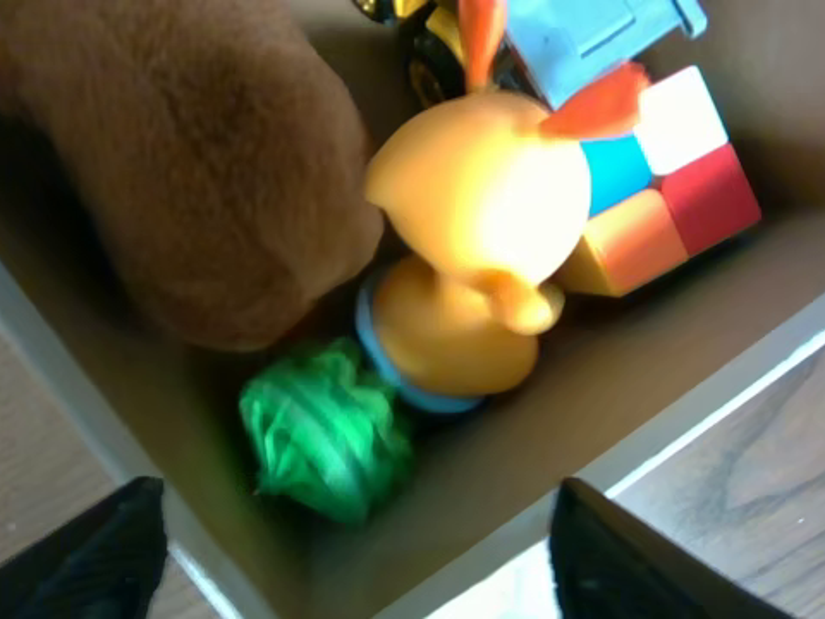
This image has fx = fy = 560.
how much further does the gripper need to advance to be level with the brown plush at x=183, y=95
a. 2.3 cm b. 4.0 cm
b. 4.0 cm
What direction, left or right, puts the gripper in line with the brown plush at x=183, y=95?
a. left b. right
a. left
